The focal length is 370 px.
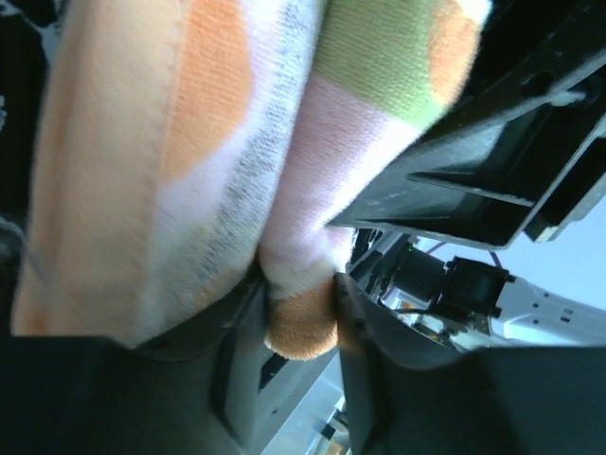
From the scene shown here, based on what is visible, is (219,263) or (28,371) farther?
(219,263)

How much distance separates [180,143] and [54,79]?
0.02 meters

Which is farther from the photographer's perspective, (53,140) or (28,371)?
(53,140)

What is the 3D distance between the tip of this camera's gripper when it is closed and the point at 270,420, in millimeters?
229

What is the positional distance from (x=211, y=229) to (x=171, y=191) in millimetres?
17

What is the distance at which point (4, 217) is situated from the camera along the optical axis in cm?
7.0

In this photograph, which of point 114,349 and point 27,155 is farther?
point 27,155

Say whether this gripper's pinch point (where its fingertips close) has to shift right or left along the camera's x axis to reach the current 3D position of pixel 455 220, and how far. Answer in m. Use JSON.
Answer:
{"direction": "right", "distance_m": 0.063}

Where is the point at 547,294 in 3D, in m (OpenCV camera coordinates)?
(0.274, 0.071, 0.411)

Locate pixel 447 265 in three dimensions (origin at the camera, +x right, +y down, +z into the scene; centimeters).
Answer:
(18.8, 4.6, 48.5)

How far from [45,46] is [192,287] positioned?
61 millimetres

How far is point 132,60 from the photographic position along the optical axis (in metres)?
0.07

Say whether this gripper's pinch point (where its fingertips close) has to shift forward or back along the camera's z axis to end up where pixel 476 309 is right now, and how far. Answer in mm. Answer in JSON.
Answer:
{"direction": "forward", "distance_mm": 278}

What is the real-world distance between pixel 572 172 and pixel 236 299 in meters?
0.13

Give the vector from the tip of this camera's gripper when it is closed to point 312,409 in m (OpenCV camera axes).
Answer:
(0.014, 0.226, 0.354)

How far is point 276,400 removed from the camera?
0.31 meters

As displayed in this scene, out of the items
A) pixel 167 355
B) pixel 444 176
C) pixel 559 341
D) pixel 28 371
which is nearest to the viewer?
pixel 28 371

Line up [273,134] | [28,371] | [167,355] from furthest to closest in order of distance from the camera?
[273,134] > [167,355] > [28,371]

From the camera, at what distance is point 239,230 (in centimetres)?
10.2

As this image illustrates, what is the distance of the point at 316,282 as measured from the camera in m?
0.13

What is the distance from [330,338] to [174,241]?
0.07 m

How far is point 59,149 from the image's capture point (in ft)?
0.22

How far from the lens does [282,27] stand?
7.8 centimetres

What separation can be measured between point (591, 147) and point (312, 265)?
0.11 meters

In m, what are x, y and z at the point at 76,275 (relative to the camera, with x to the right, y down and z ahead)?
(-0.048, 0.009, 0.077)

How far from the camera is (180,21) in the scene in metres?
0.07

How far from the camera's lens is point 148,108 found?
0.230ft
